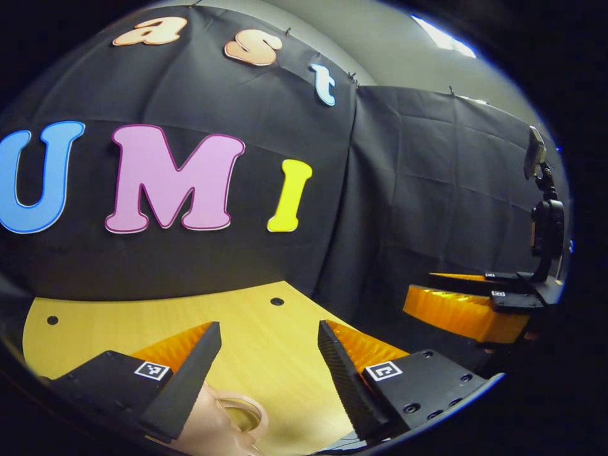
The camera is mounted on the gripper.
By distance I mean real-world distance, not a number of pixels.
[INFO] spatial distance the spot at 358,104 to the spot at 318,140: 34.3 cm.
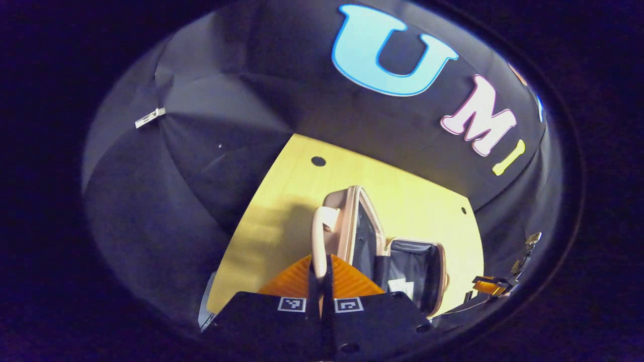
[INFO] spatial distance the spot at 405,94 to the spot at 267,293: 52.5 cm.
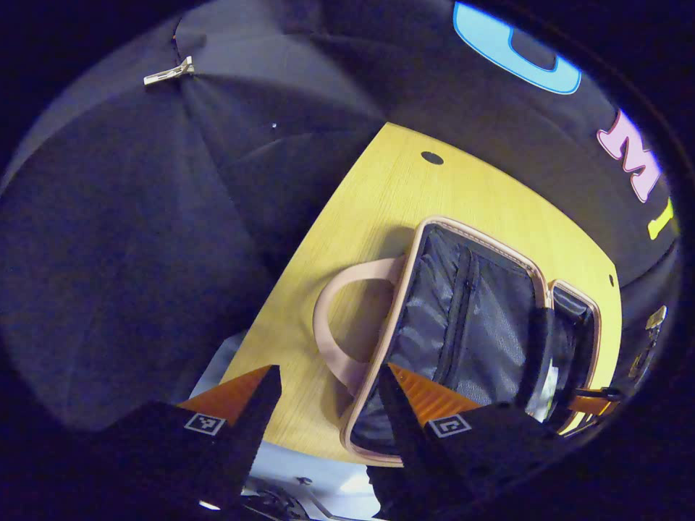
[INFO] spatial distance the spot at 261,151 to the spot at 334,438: 59.0 cm.
